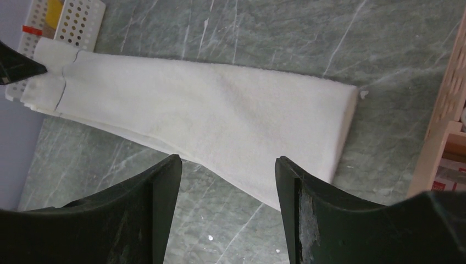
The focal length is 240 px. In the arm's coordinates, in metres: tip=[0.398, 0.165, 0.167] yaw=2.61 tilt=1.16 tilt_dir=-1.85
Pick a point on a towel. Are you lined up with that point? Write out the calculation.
Towel: at (230, 115)
Where the gripper would land if it went straight down: (299, 172)
Offset right in the image ≈ -0.093 m
Offset up in the image ≈ 0.082 m
Image right, in the arm's axes = (cos(yaw), sin(yaw)) = (cos(2.61), sin(2.61)) = (-0.862, 0.507)
Image up, in the arm's axes = (-sin(yaw), cos(yaw)) = (-0.507, -0.862)
Move = offset right × image right + offset up × image up = -0.093 × (-0.862, 0.507) + 0.082 × (-0.507, -0.862) = (0.039, -0.118) m
Target = tip + move = (0.398, 0.165) + (0.039, -0.118) = (0.437, 0.047) m
Length of the move = √(0.039² + (-0.118)²) = 0.124 m
Lined up (within 0.02 m)? 0.124 ≥ 0.02, so no
